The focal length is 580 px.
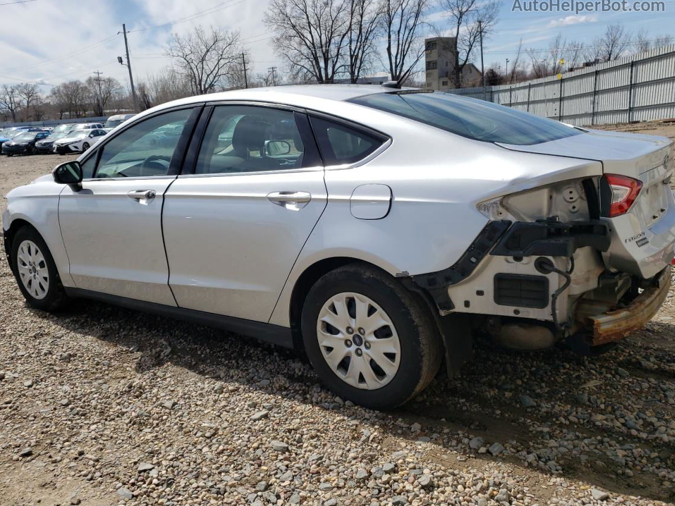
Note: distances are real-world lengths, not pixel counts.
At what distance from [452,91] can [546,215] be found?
54.2 meters

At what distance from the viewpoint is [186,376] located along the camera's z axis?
143 inches

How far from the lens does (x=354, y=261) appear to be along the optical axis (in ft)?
9.66

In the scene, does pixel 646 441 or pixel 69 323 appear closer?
pixel 646 441

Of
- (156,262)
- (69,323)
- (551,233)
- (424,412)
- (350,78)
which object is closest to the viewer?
(551,233)

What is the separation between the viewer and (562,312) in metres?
2.56

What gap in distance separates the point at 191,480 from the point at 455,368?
4.48 ft

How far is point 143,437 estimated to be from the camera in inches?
118

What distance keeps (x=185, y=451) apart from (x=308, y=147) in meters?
1.70

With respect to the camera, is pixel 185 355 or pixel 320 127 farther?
pixel 185 355

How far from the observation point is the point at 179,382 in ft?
11.7

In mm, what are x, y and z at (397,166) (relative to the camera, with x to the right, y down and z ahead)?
(292, -422, 2824)

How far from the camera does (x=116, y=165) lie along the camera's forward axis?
4.20m

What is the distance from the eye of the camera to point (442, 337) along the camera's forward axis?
110 inches

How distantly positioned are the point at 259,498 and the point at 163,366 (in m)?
1.58

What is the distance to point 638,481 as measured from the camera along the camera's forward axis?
8.17ft

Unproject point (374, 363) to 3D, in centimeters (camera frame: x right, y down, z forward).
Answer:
(19, 57, 298)

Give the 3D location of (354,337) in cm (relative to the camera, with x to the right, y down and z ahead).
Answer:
(9, 43, 297)

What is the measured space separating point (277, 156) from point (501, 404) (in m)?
1.85

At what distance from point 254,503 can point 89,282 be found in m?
2.57

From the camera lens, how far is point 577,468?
259 centimetres

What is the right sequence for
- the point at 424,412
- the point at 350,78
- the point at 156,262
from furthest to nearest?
the point at 350,78
the point at 156,262
the point at 424,412

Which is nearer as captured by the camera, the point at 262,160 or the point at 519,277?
the point at 519,277
